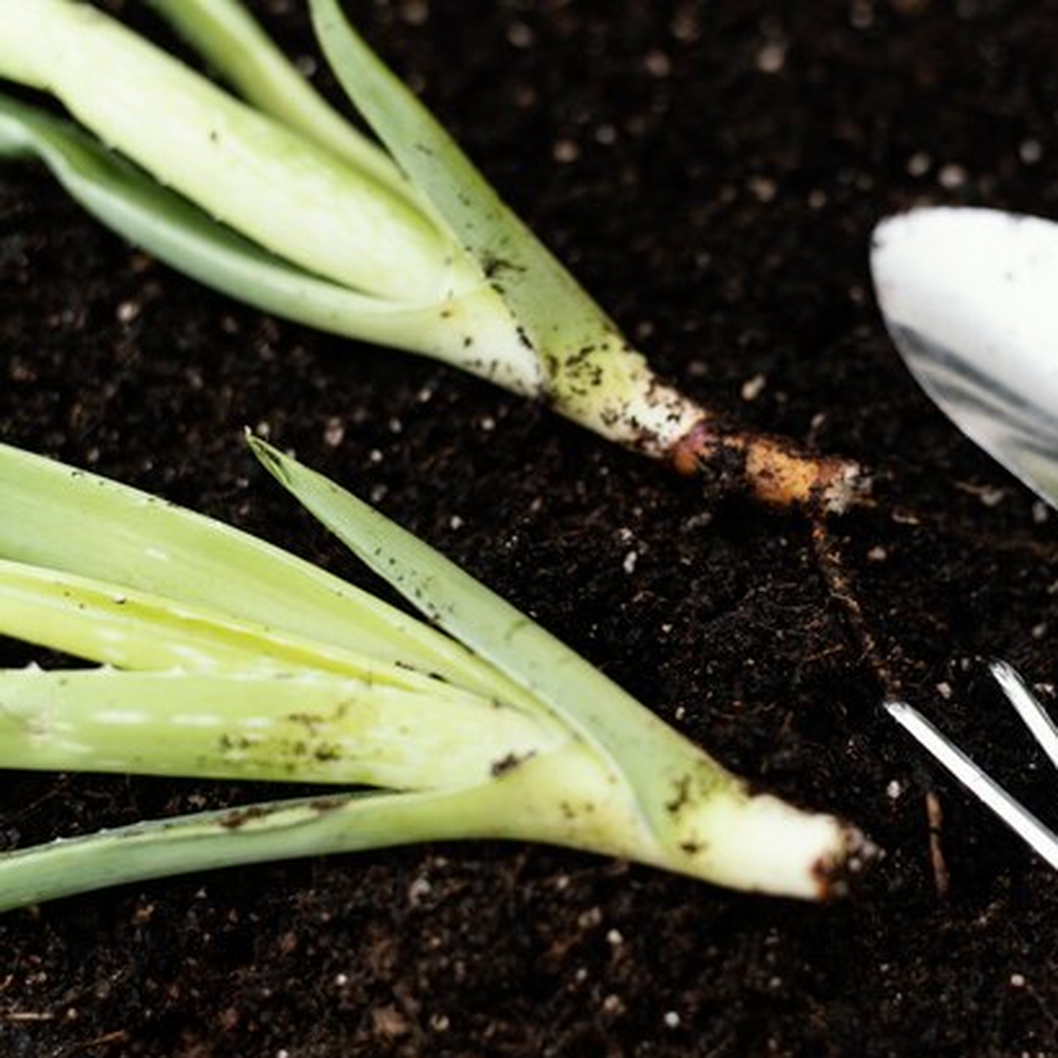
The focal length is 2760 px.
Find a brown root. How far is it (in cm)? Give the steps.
Pixel: (770, 470)
Edges: (674, 445), (868, 496)
Size in pixels = √((868 - 674)² + (496 - 445)²) = 201 px
True size ≈ 3.8 cm
Distance = focal length · true size / size in pixels = 2760 · 3.8 / 201 = 52.2 cm
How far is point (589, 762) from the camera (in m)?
0.471
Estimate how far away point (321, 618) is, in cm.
48.4
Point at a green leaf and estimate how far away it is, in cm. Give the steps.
Pixel: (517, 651)
Edges: (249, 439), (703, 801)
Size in pixels = √((703 - 249)² + (801 - 439)²) = 581 px
True size ≈ 10.0 cm
Distance = focal length · true size / size in pixels = 2760 · 10.0 / 581 = 47.5 cm
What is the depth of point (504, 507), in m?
0.532
